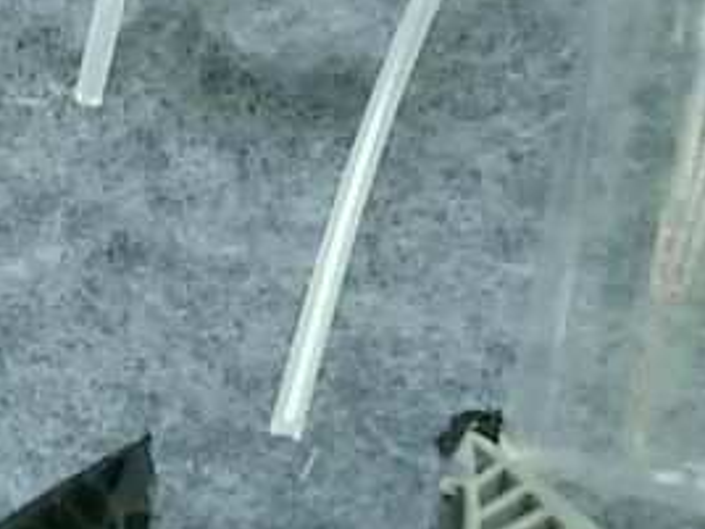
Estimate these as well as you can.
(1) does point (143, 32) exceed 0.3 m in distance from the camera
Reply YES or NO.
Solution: NO
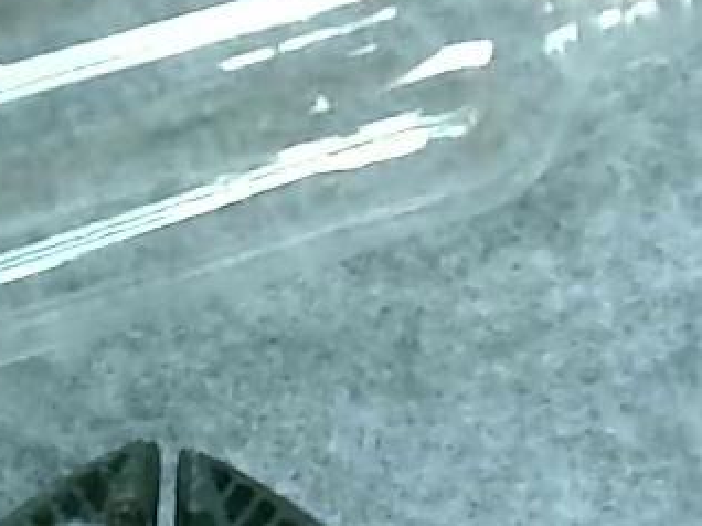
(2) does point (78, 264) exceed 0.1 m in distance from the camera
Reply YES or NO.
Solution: YES
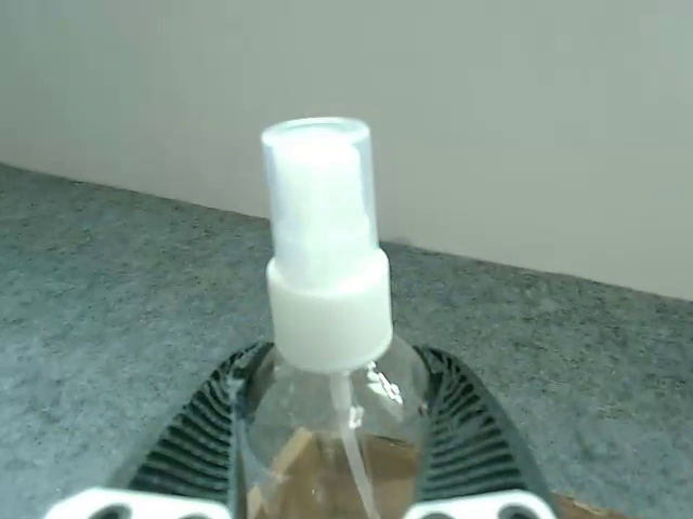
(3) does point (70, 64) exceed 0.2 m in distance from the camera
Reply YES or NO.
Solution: YES
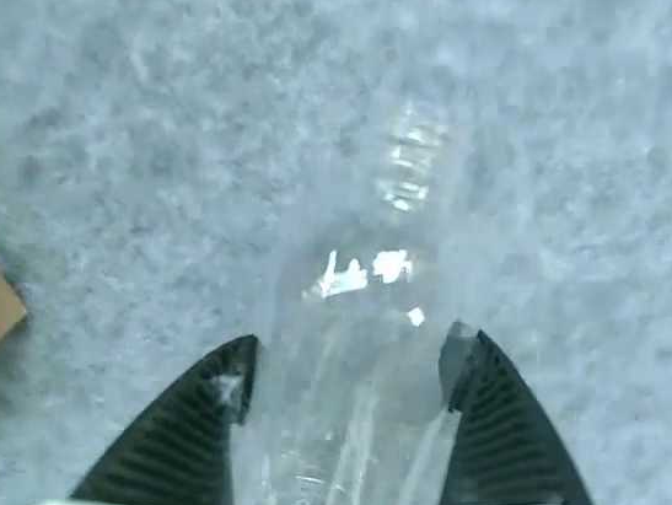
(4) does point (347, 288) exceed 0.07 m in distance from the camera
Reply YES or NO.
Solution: YES
